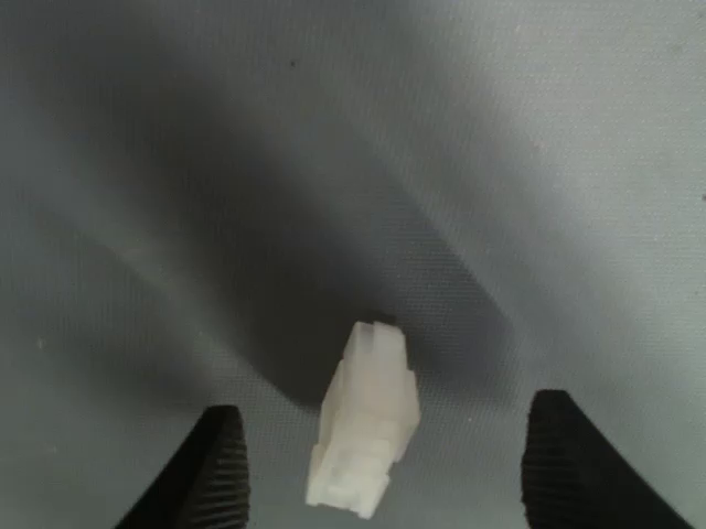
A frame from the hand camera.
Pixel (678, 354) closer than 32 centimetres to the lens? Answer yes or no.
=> Yes.
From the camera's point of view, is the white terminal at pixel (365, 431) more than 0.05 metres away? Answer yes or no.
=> Yes.
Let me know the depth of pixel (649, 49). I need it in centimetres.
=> 10.3 centimetres.
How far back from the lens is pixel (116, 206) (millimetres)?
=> 117 millimetres.
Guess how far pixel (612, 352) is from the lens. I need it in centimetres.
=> 13.0 centimetres.
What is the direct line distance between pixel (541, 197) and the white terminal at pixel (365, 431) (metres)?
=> 0.049 metres.
